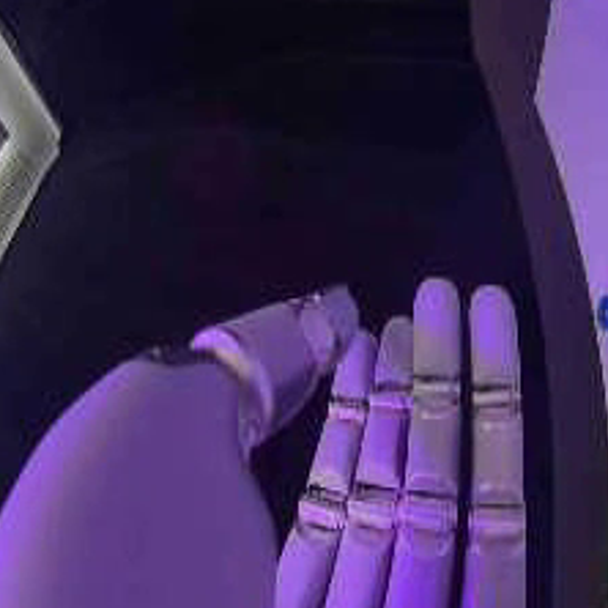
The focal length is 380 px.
Which is closer: the point at (17, 253), the point at (119, 269)? Answer: the point at (119, 269)
closer to camera: the point at (223, 291) or the point at (39, 171)? Answer: the point at (223, 291)
Ranking the point at (198, 302) and the point at (168, 119) by distance from the camera, which comes out farther? Answer: the point at (168, 119)
